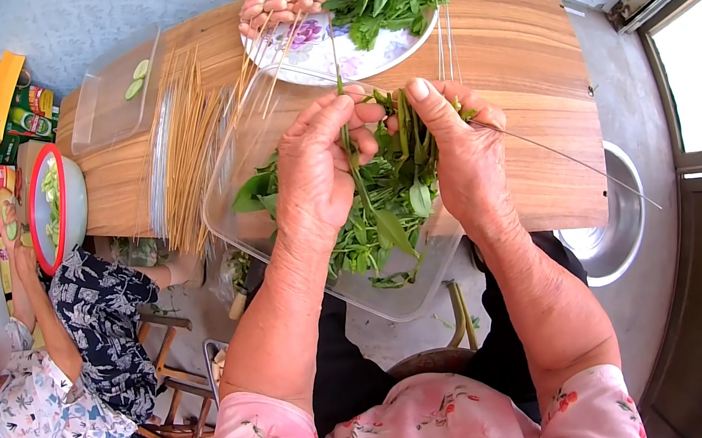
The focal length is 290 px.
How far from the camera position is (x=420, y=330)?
723mm

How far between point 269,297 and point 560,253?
0.30 meters

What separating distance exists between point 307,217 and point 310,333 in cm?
11.4

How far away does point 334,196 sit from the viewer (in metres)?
0.24

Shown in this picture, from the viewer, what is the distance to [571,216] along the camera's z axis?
371 mm

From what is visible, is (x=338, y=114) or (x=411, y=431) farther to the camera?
(x=411, y=431)

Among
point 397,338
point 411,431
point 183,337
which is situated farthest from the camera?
point 183,337

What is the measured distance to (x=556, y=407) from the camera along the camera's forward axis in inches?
6.59

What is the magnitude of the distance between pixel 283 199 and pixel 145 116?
1.745ft

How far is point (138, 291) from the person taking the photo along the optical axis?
546 millimetres

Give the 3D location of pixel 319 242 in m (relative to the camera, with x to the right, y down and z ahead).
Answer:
(-0.026, 0.020, 0.236)

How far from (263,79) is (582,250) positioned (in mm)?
879

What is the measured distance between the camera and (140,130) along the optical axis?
497 millimetres

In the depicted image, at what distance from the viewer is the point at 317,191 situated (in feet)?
0.72

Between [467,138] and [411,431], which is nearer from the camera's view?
[467,138]

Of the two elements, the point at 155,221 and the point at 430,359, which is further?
the point at 155,221

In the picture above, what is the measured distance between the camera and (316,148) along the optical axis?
0.21 m

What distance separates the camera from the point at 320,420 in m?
0.33

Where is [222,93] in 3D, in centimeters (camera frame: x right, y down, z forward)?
(-23.2, -22.6, 44.8)

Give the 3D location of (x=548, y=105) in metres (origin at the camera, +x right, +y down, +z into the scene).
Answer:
(0.328, -0.186, 0.367)

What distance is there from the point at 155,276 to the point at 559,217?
903 mm

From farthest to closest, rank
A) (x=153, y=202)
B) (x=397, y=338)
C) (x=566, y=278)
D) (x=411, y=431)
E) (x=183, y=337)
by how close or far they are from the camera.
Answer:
(x=183, y=337), (x=397, y=338), (x=153, y=202), (x=411, y=431), (x=566, y=278)

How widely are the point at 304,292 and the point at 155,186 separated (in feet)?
1.51
